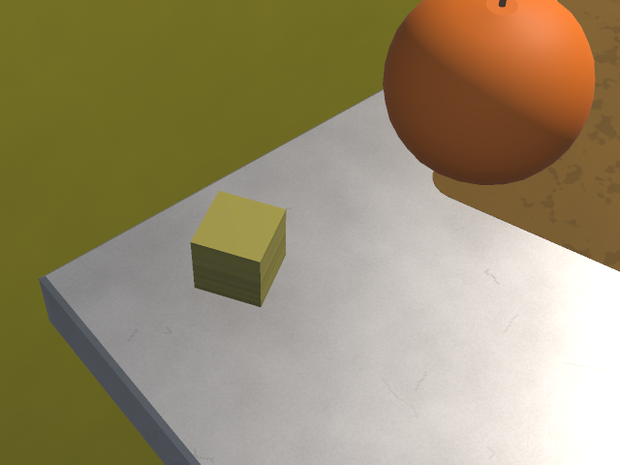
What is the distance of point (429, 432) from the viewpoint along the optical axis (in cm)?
37.3

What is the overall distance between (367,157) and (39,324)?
32.9 centimetres

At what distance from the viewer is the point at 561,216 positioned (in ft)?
1.426

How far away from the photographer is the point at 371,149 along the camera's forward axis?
0.456 metres

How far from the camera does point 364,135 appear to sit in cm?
46.1

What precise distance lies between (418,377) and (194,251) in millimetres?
87

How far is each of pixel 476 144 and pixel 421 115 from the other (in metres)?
0.022

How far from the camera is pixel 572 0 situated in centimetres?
52.0

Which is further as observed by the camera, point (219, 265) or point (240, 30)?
point (240, 30)

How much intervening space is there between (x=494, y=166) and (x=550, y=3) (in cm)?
6.2

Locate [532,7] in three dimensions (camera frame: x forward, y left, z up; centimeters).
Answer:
(40.3, -7.8, 7.9)

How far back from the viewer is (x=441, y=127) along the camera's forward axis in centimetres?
40.3

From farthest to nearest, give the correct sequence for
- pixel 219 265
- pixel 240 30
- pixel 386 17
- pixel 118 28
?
pixel 386 17 > pixel 240 30 > pixel 118 28 > pixel 219 265

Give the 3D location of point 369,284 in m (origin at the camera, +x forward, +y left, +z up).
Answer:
(0.412, -0.021, -0.019)

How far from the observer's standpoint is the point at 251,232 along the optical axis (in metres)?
0.393

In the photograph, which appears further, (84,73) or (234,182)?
(84,73)

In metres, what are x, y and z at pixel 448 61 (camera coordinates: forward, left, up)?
(0.396, -0.048, 0.059)

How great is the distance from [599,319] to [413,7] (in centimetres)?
39.6

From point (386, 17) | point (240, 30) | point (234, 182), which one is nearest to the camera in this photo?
point (234, 182)

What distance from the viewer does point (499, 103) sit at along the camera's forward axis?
39.2 cm

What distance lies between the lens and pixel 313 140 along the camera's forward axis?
1.504 feet

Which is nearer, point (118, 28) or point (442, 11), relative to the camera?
point (442, 11)

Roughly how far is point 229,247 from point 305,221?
0.050 metres
